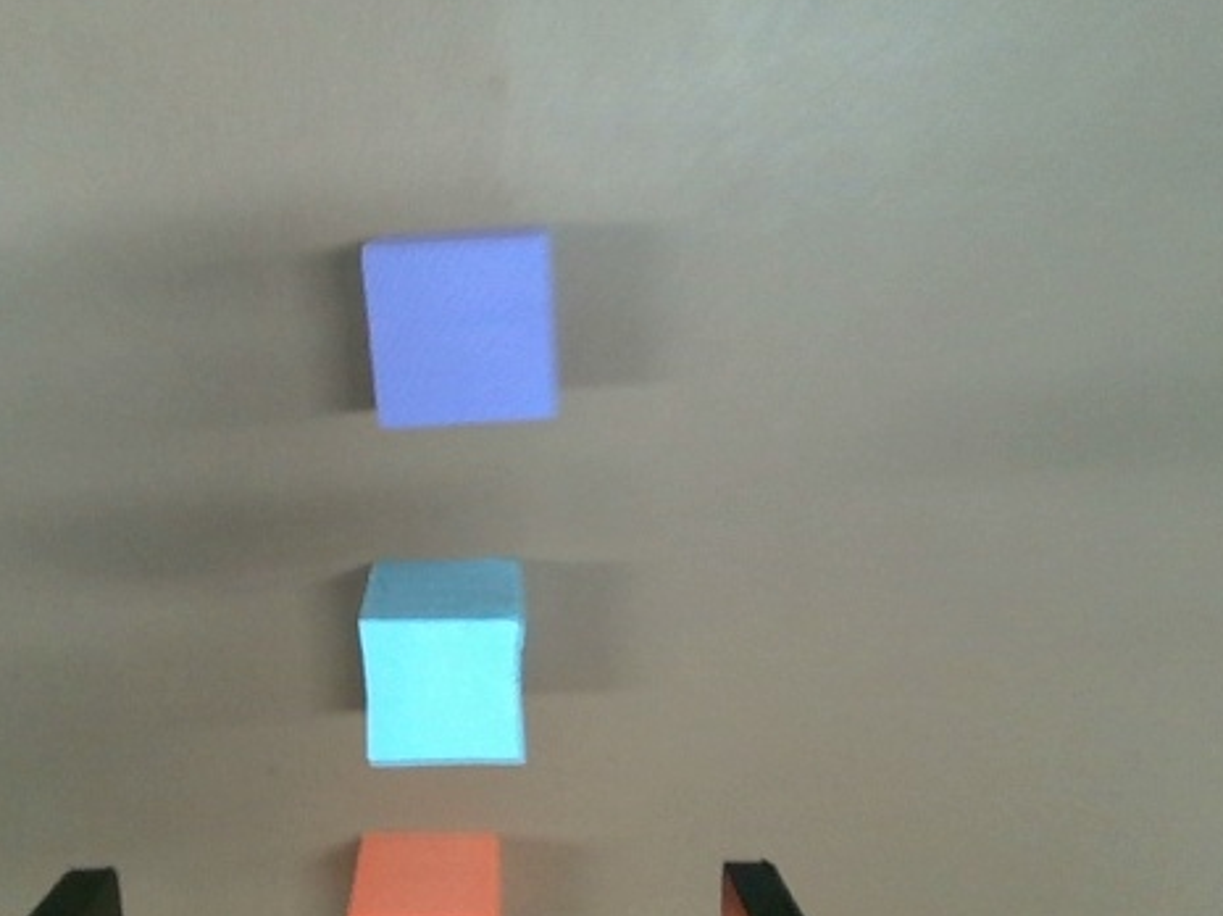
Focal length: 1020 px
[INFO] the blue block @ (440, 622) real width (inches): 2.2
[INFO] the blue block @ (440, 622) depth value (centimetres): 37.2
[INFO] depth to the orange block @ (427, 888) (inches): 17.2
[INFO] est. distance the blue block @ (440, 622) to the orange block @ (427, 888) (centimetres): 13.8
